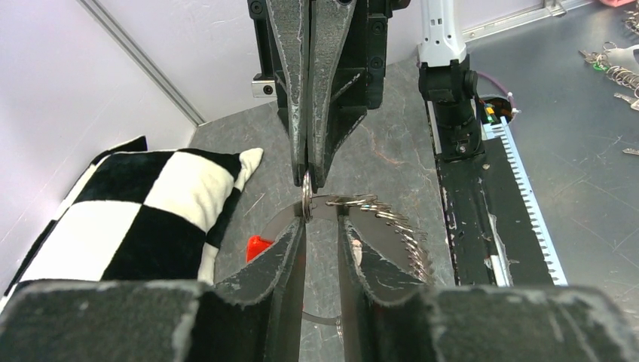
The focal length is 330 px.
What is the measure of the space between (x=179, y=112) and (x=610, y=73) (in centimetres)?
106.9

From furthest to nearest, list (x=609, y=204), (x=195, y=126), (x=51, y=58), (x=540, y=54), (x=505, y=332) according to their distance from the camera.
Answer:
(x=195, y=126) > (x=51, y=58) > (x=540, y=54) > (x=609, y=204) > (x=505, y=332)

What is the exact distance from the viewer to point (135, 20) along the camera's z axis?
846 millimetres

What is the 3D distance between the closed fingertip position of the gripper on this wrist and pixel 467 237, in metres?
0.410

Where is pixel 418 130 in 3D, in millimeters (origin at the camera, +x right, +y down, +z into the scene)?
(190, -104, 660)

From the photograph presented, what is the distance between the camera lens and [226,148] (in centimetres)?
90.9

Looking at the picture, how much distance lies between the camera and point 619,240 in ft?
1.340

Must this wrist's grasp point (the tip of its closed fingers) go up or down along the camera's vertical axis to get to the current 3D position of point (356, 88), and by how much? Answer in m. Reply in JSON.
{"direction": "up", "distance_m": 0.069}

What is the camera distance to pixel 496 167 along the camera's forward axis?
53.8 cm

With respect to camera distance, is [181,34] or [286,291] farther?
[181,34]

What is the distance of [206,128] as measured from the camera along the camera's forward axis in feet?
3.367

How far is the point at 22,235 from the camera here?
0.618 meters

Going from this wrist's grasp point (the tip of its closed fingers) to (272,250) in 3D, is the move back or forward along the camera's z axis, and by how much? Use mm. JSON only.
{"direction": "back", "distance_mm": 46}

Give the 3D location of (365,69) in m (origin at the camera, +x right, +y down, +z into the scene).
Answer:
(0.022, -0.061, 0.174)

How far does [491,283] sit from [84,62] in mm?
975

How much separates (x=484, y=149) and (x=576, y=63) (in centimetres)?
25.3

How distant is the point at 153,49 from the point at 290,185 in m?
0.588

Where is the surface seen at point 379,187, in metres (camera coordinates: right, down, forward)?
(0.103, 0.010, 0.615)

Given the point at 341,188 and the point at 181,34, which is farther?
the point at 181,34

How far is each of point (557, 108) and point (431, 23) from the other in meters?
0.278

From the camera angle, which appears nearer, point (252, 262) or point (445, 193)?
point (252, 262)

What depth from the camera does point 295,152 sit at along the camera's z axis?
0.126 meters

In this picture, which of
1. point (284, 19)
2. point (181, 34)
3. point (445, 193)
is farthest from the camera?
point (181, 34)

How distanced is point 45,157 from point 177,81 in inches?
16.75

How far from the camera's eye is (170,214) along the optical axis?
602 millimetres

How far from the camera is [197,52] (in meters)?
0.905

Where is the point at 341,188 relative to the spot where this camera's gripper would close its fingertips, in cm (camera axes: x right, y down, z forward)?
(3.6, -0.5, 50.1)
